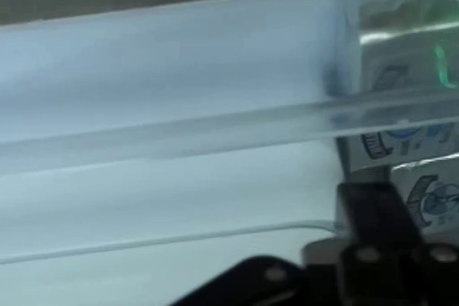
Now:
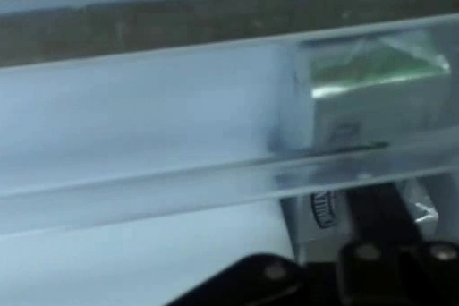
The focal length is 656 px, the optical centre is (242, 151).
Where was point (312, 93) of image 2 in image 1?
[360, 39]
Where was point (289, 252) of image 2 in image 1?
[340, 182]
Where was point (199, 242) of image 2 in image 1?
[256, 172]
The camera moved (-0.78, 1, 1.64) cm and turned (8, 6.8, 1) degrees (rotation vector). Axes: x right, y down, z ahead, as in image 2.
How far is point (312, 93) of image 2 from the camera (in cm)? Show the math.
Same point in image 1: (360, 39)
Lens distortion: small
Corrected for the turn = (360, 39) rotated by (-8, -6.8, -1) degrees = (279, 131)
Disparity in y = 131 - 93 = 38 px
Pixels from centre = 131 - 151 = -20 px
Depth = (focal length · move down - pixels from centre · move ahead) / disparity = (656 · 1 - (-20) · 1.64) / 38 = (656 - (-32.8)) / 38 = 688.8 / 38 = 18.1 cm
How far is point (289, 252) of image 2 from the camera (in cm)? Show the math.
Same point in image 1: (340, 182)
Lens distortion: small
Corrected for the turn = (340, 182) rotated by (-8, -6.8, -1) degrees = (264, 273)
Disparity in x = 264 - 289 = -25 px
Pixels from centre = 264 - 242 = 22 px
Depth = (focal length · move right - pixels from centre · move ahead) / disparity = (656 · (-0.78) - 22 · 1.64) / (-25) = (-511.68 - 36.08) / (-25) = -547.76 / (-25) = 21.9 cm
